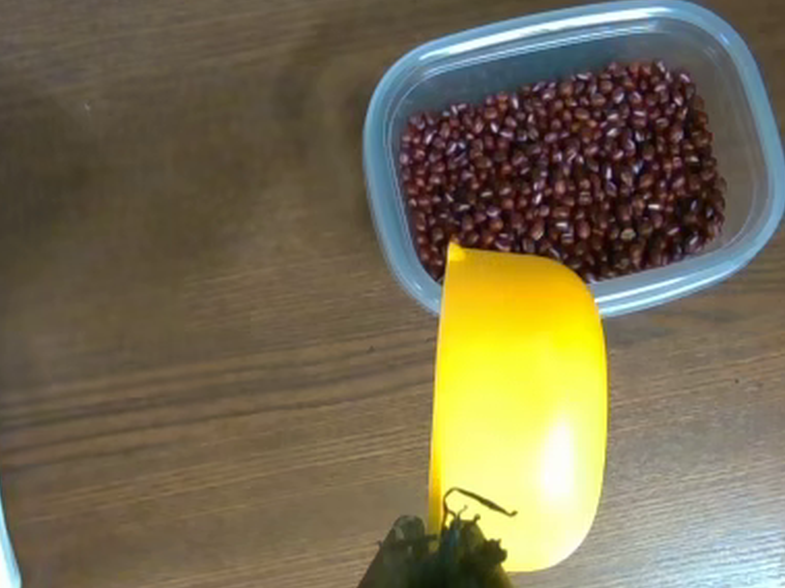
What's the minimum gripper opening that fits around the bean-filled bowl at (x=570, y=141) (millimetres)? Just the number. 162
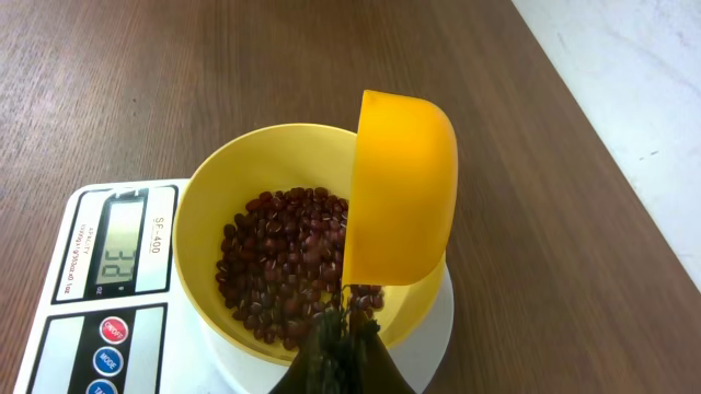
What's the minimum gripper opening that fits around the red button at (x=113, y=326) (millimetres)? Just the number. 13
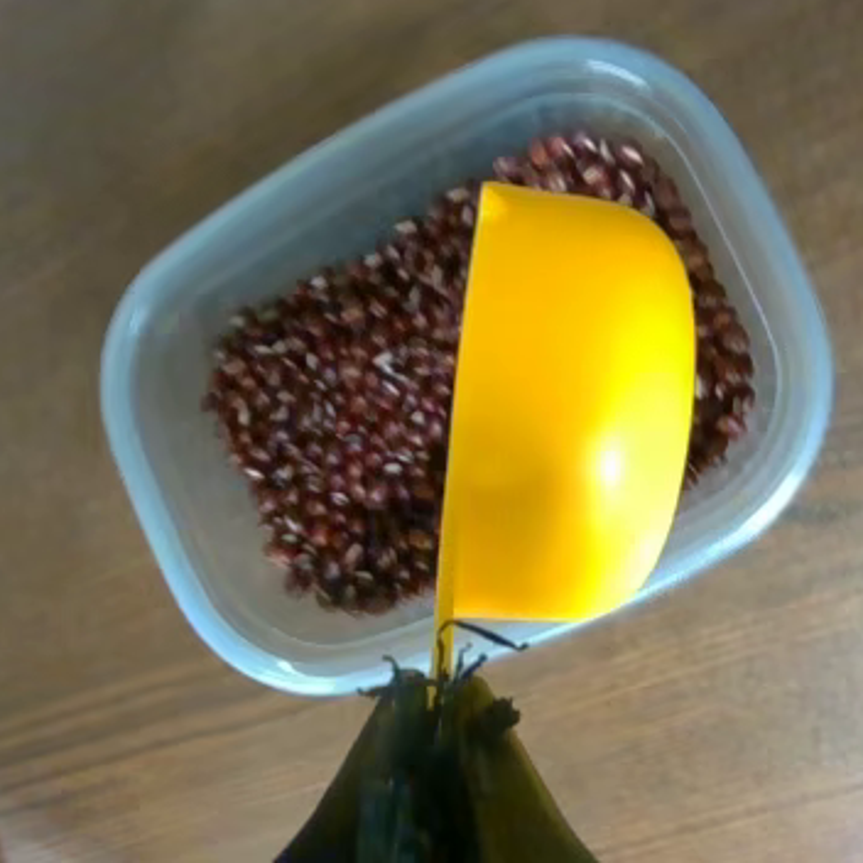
What's the minimum gripper opening that fits around the scoop at (x=570, y=422) (millimetres)? Just the number. 35
